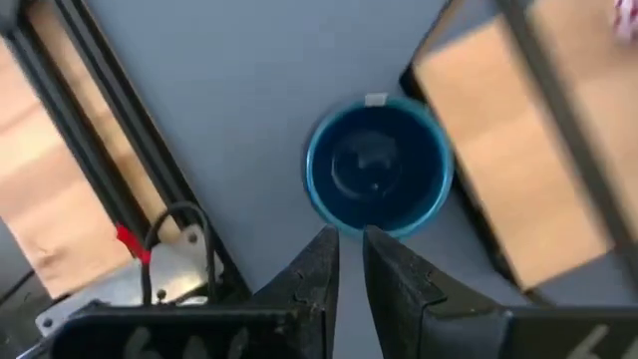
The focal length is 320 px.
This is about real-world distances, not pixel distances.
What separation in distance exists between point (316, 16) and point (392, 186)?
0.167m

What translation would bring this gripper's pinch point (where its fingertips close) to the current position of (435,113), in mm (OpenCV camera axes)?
(76, -71, 134)

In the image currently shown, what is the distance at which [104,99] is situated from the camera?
11.27 inches

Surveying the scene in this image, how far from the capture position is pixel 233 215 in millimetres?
307

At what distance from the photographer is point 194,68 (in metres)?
0.299

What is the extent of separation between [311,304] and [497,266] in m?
0.286

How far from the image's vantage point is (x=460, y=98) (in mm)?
241

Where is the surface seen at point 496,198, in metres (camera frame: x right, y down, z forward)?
(0.134, 0.013, 0.245)

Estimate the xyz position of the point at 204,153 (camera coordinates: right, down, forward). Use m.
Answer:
(-0.110, -0.028, 0.305)

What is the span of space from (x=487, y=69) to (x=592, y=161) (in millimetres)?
103

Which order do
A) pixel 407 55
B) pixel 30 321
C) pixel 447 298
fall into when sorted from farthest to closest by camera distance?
1. pixel 30 321
2. pixel 407 55
3. pixel 447 298

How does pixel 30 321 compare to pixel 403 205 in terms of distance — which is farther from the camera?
pixel 30 321

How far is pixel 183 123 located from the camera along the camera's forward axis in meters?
0.304

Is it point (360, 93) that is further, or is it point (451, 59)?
point (360, 93)

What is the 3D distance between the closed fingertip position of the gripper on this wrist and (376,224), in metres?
0.122

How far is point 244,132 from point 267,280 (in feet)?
0.469

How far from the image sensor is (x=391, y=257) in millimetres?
79

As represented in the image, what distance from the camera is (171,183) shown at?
29.0cm

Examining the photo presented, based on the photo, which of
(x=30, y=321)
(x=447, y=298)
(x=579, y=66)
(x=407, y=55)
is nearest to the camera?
(x=447, y=298)

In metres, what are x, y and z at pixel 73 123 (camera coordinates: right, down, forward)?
(-0.227, -0.054, 0.292)

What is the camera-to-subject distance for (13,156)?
316 mm

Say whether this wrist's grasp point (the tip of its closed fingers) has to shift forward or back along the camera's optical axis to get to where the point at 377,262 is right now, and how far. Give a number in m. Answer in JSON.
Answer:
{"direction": "back", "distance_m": 0.023}

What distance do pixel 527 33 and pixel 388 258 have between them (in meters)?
0.241

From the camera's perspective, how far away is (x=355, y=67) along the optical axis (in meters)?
0.289

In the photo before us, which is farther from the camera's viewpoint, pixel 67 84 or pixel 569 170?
pixel 67 84

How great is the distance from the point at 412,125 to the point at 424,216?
0.061 metres

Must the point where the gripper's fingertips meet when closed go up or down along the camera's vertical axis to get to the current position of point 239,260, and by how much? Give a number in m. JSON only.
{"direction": "down", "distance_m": 0.056}
